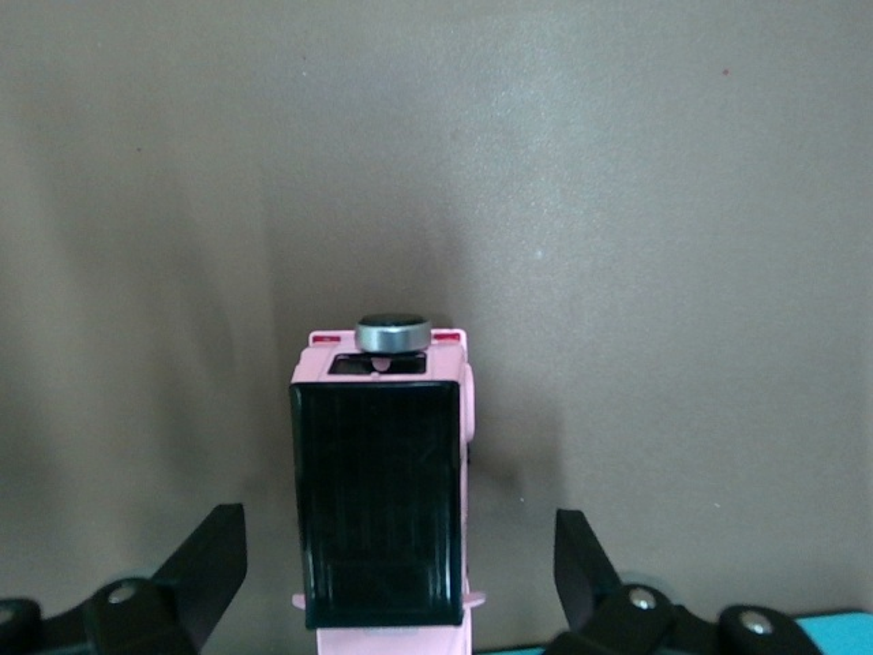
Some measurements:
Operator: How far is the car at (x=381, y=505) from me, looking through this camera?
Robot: The depth is 0.134 metres.
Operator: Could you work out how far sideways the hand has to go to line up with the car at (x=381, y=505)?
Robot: It's 0.004 metres left.
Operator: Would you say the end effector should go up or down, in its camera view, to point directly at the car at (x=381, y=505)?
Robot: The gripper should go up.
